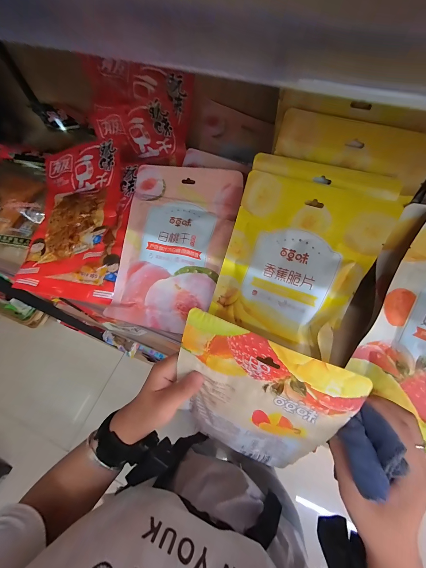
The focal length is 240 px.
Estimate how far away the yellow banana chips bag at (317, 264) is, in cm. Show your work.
Endpoints: (327, 185), (280, 344)
Real size ≈ 21.6 cm
Size in pixels = √((327 − 280)² + (344 − 185)²) = 166 px
Distance = focal length × real size / size in pixels = 240 × 21.6 / 166 = 31.2 cm
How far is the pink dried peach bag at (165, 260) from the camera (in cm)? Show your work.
Endpoints: (194, 167), (155, 330)
Real size ≈ 24.6 cm
Size in pixels = √((194 − 155)² + (330 − 167)²) = 168 px
Distance = focal length × real size / size in pixels = 240 × 24.6 / 168 = 35.1 cm
